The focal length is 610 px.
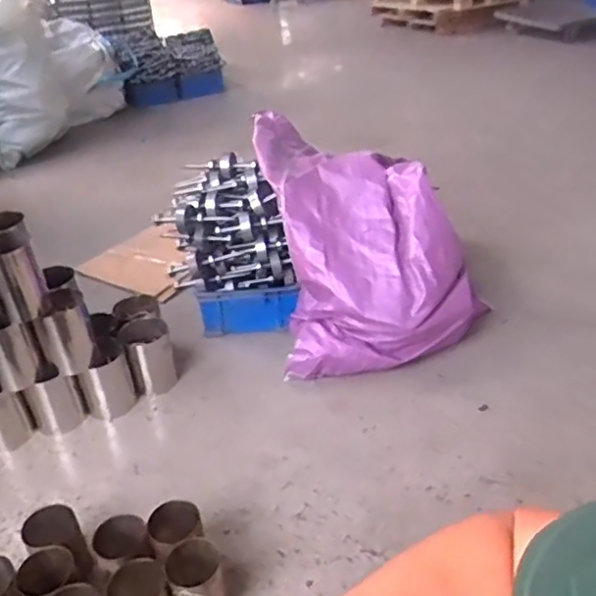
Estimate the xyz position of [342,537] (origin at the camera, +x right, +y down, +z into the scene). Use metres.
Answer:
(0.084, 0.453, 1.146)

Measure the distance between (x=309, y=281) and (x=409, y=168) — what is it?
373mm

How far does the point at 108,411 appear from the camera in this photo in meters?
1.477

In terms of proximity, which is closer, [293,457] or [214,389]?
[293,457]

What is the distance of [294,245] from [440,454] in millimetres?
597

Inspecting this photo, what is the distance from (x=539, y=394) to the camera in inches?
58.43

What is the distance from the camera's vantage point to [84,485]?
4.246ft

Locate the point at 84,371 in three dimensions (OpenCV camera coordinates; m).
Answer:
(-0.497, 0.170, 1.415)

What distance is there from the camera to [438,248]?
1.452 m

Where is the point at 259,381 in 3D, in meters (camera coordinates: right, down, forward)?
(-0.101, 0.219, 1.585)

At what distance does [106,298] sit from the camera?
1.962 m

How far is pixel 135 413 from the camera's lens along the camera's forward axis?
148.9 centimetres

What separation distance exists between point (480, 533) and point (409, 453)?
0.884 metres

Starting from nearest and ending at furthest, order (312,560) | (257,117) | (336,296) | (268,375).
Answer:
(312,560) → (336,296) → (268,375) → (257,117)

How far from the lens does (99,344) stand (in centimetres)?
147.0

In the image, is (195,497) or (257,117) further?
(257,117)

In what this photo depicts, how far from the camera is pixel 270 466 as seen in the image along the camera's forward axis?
128.9cm

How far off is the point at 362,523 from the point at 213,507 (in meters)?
0.295

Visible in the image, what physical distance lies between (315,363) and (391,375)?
7.62 inches

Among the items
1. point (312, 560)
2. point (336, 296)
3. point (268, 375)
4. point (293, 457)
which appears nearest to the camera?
point (312, 560)

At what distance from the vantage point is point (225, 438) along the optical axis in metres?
1.360

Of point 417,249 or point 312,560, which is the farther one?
point 417,249

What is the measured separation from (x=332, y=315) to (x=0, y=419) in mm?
803
